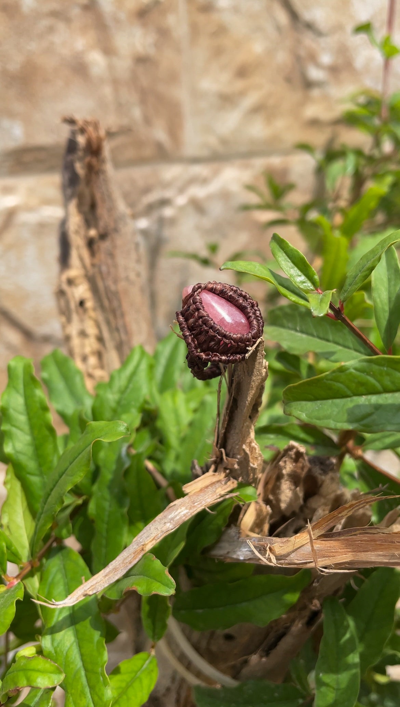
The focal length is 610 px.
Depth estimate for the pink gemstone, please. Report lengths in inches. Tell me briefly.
6.9 inches.
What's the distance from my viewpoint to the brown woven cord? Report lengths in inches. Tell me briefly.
Looks like 6.8 inches.
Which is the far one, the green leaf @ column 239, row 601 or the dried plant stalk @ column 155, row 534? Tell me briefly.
The green leaf, I'd say.
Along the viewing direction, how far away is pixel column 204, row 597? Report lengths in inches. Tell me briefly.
Approximately 8.8 inches.
